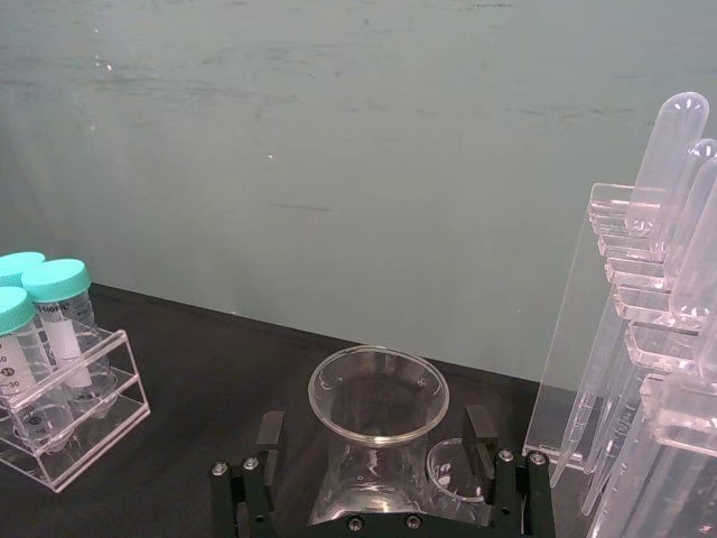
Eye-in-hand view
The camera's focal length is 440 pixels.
> I want to know how far the spot at pixel (602,68) is from the spot at pixel (251,47).
A: 80.9 cm
B: 132.0 cm
C: 30.5 cm
D: 49.6 cm
D
> What distance is the spot at pixel (602,68) from the camera at?
A: 28.2 cm
B: 53.4 cm
C: 100.9 cm
B
> Which is nearest the camera out of the spot at pixel (344,278) and the spot at pixel (288,373)?
A: the spot at pixel (288,373)
B: the spot at pixel (344,278)
A
> From the camera's point of view, which is nearer: the spot at pixel (251,47) or the spot at pixel (654,365)?
A: the spot at pixel (654,365)
B: the spot at pixel (251,47)
A
